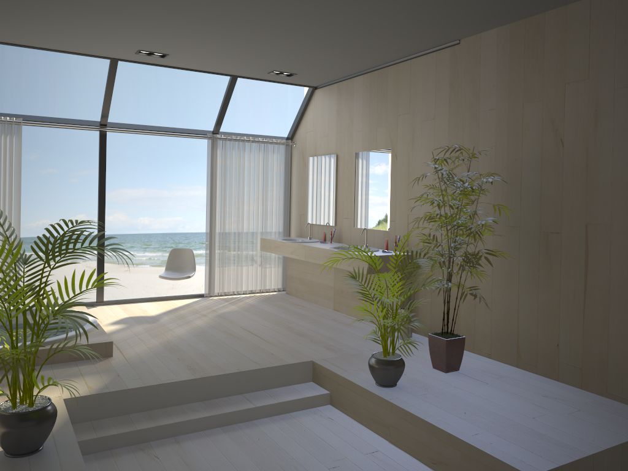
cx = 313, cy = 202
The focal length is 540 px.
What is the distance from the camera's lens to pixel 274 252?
6832 mm

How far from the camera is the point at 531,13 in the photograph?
13.6 ft

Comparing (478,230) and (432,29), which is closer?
(478,230)

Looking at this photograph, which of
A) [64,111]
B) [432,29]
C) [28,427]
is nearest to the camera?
[28,427]

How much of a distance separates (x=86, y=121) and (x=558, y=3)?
5.01 m

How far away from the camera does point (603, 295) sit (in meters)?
3.69

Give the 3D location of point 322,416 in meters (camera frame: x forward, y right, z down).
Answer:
(3.92, 0.06, 1.54)

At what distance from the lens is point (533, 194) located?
4.18 meters

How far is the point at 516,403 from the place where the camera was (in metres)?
3.52

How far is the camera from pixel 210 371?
4.04 meters

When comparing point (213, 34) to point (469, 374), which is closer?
point (469, 374)

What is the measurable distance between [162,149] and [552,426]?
1505cm

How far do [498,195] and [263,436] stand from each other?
2611mm

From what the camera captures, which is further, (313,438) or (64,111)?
(64,111)

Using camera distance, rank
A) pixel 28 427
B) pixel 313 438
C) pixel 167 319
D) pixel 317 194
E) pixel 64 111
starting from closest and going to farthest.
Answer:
pixel 28 427 < pixel 313 438 < pixel 167 319 < pixel 317 194 < pixel 64 111

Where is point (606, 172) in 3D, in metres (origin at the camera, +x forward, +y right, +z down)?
(3.68, 1.99, -0.21)

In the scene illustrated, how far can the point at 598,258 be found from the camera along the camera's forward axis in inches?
147

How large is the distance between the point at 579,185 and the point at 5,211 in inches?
216

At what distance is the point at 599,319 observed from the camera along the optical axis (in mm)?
3716

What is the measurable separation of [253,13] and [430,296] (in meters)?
2.99

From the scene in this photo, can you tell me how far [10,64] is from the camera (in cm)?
1477

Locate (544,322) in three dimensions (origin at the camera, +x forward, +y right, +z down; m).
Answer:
(4.09, 1.73, 0.90)

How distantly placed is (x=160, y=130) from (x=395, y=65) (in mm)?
2970
